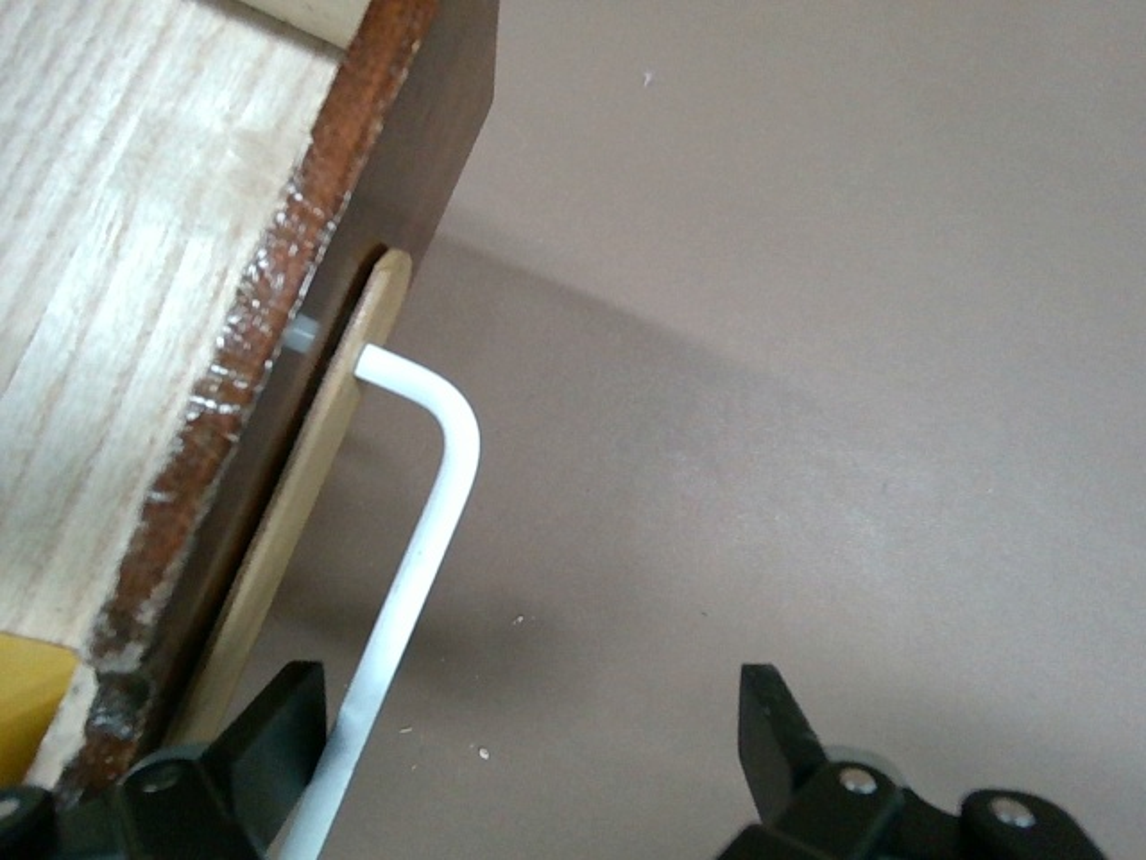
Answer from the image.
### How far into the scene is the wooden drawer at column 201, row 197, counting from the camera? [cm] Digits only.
17.9

